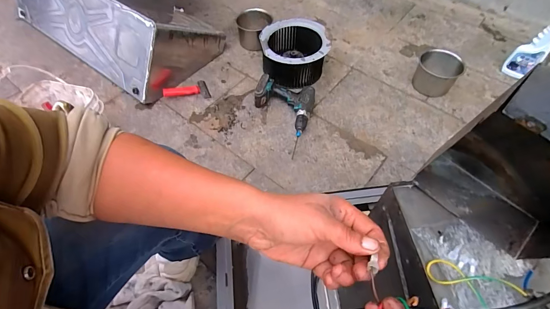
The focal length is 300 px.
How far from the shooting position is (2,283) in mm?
190

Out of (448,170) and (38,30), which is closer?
(448,170)

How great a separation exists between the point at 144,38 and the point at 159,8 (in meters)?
0.28

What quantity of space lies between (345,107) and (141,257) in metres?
0.88

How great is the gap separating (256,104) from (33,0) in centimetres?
113.3

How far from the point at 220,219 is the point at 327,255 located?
0.11 metres

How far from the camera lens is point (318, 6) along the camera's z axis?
1.50 metres

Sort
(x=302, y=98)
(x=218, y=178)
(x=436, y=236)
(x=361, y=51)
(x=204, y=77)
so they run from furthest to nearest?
1. (x=361, y=51)
2. (x=204, y=77)
3. (x=302, y=98)
4. (x=436, y=236)
5. (x=218, y=178)

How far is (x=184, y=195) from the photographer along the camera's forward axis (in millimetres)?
286

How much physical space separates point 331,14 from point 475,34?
0.69 m

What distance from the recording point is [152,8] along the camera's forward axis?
3.814 ft

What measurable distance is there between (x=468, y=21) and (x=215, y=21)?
1.24m

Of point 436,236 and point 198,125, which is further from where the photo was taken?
point 198,125

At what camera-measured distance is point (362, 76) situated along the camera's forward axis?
47.01 inches

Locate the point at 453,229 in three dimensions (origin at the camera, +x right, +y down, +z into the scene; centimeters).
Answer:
(20.5, 8.7, 34.2)

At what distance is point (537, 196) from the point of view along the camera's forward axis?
31.4 cm

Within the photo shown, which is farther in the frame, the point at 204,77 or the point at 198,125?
the point at 204,77

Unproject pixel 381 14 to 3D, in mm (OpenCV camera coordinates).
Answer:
(518, -684, 1448)

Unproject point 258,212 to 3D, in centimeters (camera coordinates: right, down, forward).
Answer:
(-1.4, 5.1, 26.0)

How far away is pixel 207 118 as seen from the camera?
104.2cm

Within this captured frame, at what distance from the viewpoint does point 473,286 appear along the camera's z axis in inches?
12.07

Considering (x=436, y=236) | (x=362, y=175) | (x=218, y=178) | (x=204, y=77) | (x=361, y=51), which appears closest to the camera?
(x=218, y=178)

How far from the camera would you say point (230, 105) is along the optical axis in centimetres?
107.8
